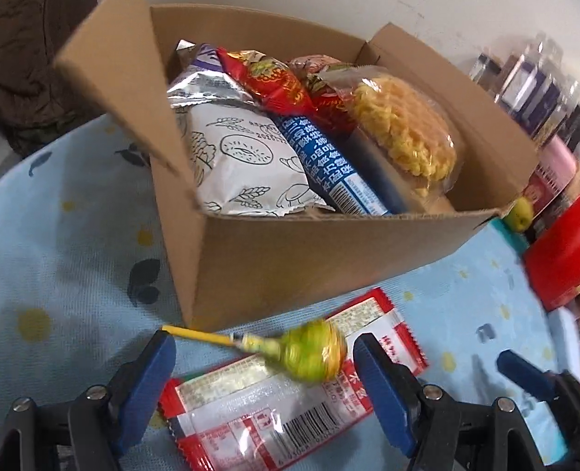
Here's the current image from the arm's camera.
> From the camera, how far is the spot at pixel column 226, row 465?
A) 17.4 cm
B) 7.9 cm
B)
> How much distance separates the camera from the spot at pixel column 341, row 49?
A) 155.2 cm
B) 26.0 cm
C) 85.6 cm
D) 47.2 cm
B)
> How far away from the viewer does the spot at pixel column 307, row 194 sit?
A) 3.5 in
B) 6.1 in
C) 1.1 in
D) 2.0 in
B)
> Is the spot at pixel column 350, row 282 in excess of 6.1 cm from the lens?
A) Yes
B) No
A)
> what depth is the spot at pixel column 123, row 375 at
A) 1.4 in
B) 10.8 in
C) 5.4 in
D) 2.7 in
D)
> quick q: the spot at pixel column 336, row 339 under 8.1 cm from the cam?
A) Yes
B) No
B)
